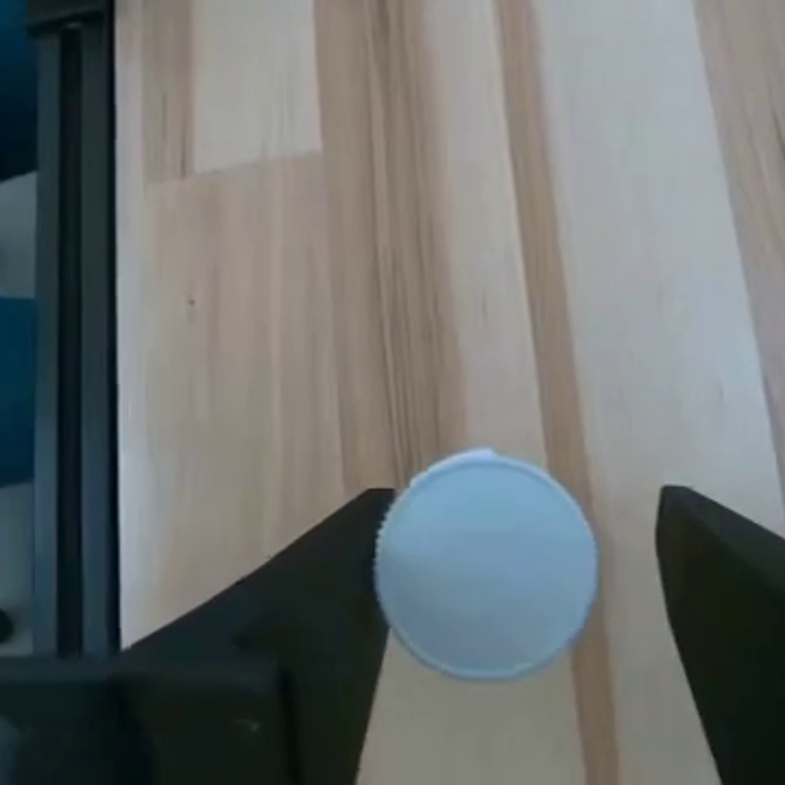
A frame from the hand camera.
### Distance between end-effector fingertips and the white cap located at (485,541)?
0.029 m from the fingertips.

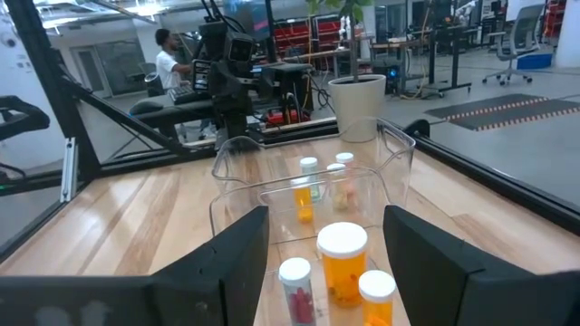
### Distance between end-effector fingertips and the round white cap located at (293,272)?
0.157 m from the fingertips.

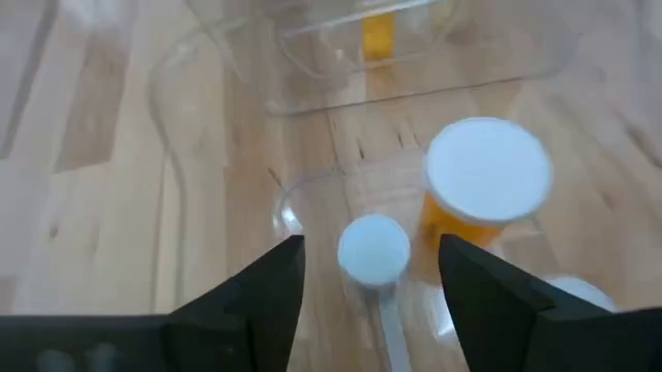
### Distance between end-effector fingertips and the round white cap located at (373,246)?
0.029 m from the fingertips.

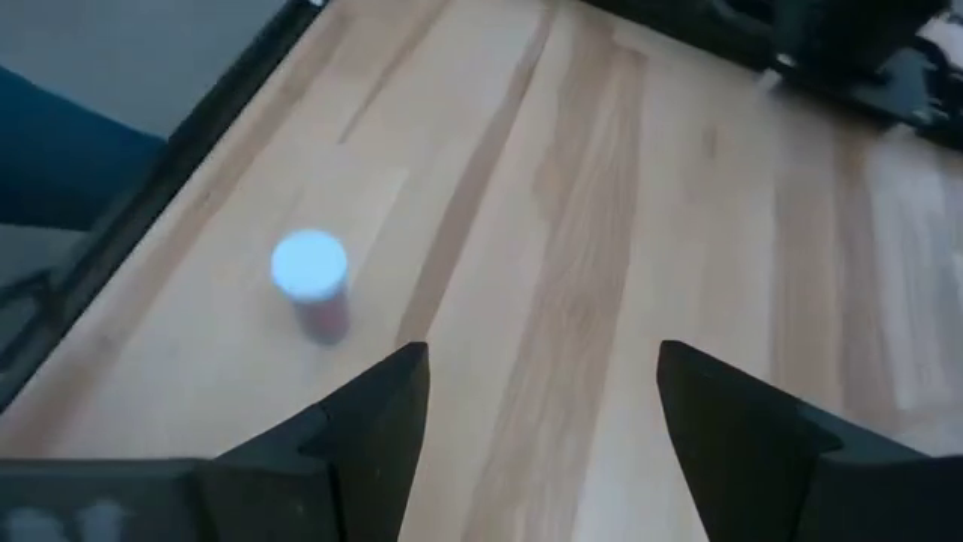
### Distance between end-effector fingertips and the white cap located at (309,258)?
0.100 m from the fingertips.

